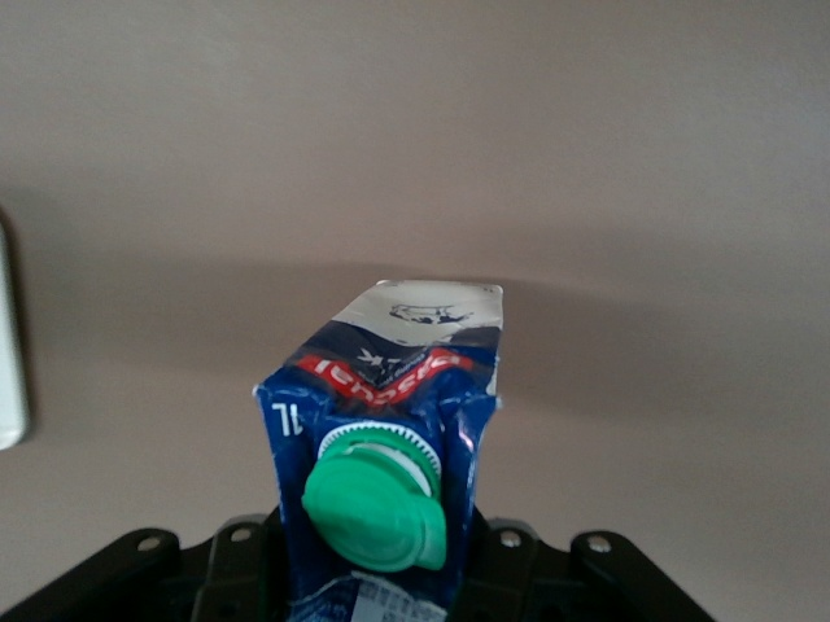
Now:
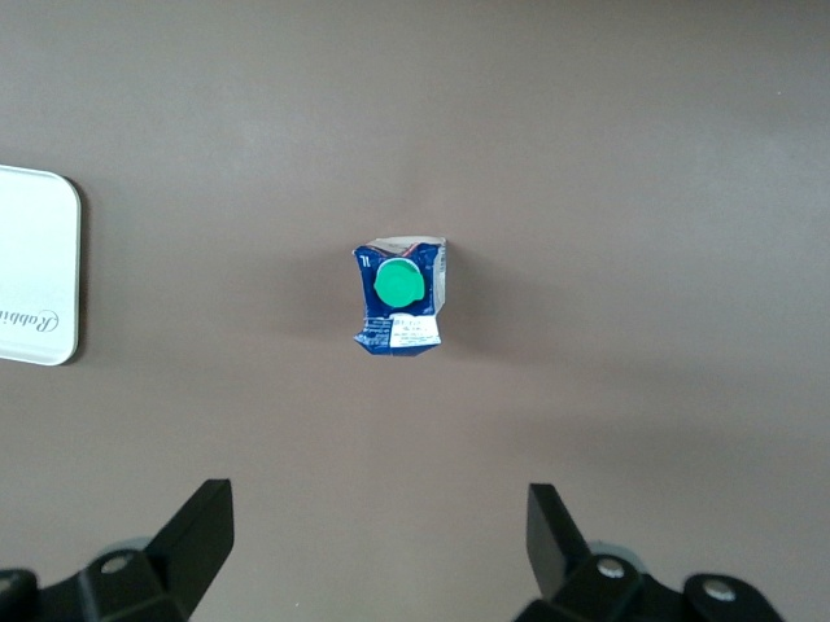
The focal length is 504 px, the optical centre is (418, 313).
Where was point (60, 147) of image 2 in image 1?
out of view
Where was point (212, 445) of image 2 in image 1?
hidden
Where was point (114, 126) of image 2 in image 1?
[37, 109]
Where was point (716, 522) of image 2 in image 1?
out of view
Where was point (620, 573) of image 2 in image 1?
on the gripper
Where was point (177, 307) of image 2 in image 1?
[162, 373]
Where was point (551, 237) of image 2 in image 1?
[703, 283]
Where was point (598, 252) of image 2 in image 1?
[766, 302]
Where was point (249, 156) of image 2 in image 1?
[255, 159]
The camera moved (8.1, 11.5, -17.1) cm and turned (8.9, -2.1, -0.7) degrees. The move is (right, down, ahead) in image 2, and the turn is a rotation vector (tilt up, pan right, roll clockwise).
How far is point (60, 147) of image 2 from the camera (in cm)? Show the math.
Same point in image 1: out of view, so can't triangulate
Depth: about 54.9 cm
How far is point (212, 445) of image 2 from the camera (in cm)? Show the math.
Same point in image 1: hidden, so can't triangulate
Depth: about 59.7 cm
